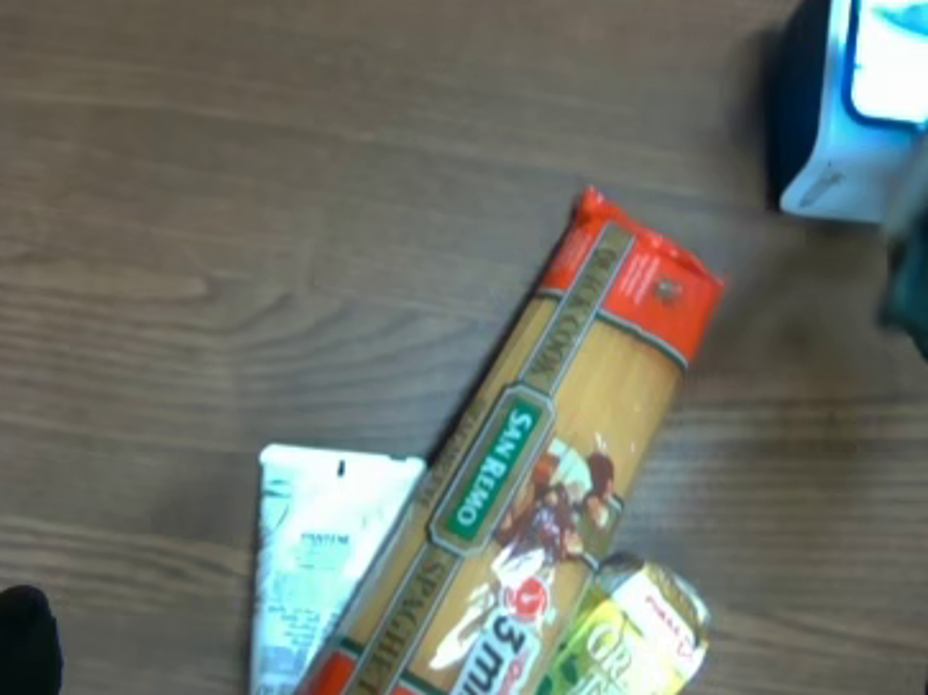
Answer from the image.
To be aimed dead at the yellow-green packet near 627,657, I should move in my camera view down.
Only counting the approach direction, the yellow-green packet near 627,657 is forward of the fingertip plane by 17.8 centimeters.
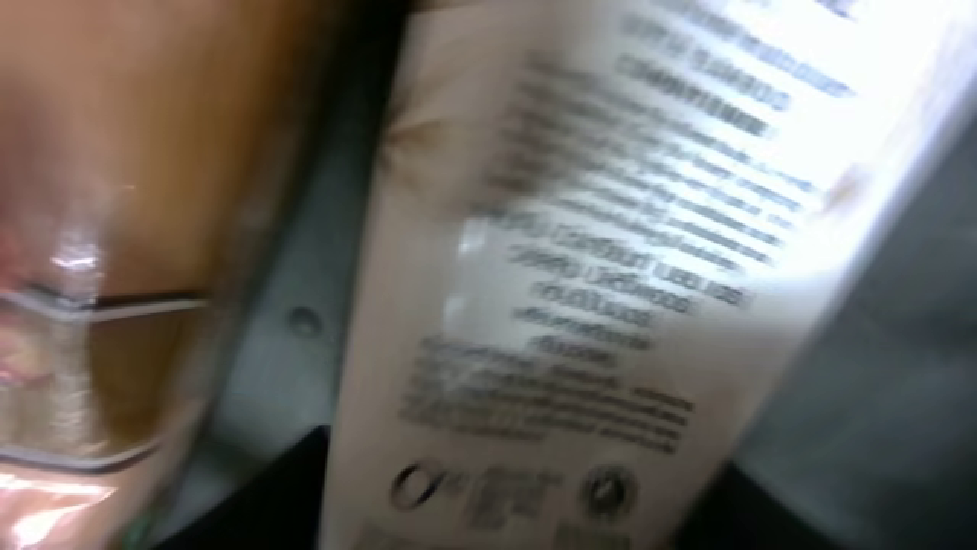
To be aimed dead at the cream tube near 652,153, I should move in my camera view up.
